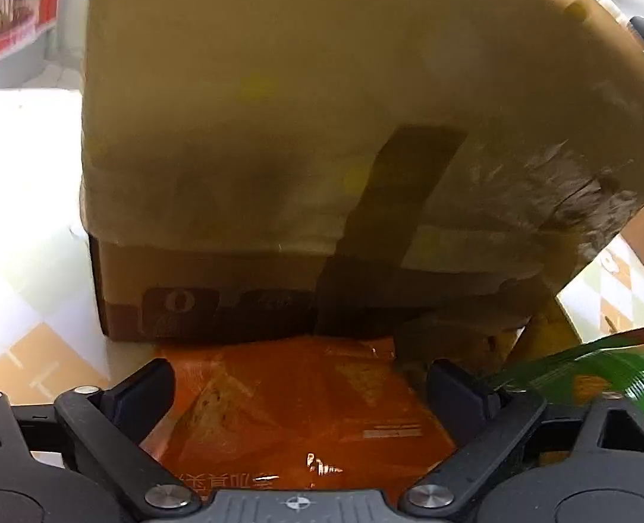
1. How far does the spot at [566, 180] lie from the point of view of this shot?
6.0 in
2. Estimate depth: the spot at [558, 272].
8.1 in
3. What's the z-distance of the spot at [118, 78] from the camera?
3.7 in
4. Is the spot at [635, 321] farther from the camera than the spot at [74, 233]? Answer yes or no.
yes
5. Estimate the distance between the camera and the spot at [600, 52].
4.2 in
6. Check: the spot at [31, 240] nearer than 14 in to camera? Answer yes or no.
yes
